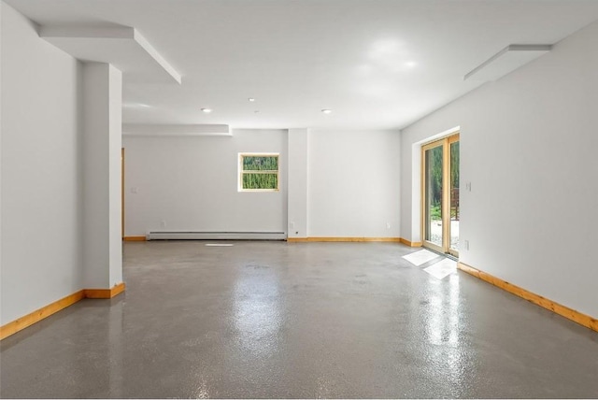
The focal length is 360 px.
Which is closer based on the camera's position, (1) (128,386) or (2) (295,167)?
(1) (128,386)

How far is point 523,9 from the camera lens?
2674mm

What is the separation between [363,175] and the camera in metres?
7.98

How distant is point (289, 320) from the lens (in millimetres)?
2953

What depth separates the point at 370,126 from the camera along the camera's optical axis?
7.49 meters

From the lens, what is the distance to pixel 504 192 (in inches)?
161

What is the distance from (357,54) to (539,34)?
157cm

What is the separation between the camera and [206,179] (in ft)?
26.6

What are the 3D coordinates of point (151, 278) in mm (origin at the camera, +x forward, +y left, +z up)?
(4484, 1853, -982)

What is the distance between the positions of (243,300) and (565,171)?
318 centimetres

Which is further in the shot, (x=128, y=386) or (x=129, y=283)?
(x=129, y=283)

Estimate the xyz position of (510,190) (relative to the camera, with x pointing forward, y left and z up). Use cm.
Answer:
(396, -235, 11)

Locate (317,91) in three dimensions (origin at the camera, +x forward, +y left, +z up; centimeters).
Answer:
(487, -25, 149)

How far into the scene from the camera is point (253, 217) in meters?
8.10

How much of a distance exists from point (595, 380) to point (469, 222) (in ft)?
9.94

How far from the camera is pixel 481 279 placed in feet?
14.5

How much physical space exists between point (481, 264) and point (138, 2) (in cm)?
458

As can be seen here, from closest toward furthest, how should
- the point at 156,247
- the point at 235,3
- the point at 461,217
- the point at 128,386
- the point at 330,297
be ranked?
the point at 128,386, the point at 235,3, the point at 330,297, the point at 461,217, the point at 156,247

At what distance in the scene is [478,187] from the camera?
15.2 feet

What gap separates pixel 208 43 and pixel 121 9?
0.80 m

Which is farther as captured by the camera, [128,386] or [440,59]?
[440,59]

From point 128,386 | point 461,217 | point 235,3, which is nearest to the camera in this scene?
point 128,386

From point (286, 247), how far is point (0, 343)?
16.3 ft
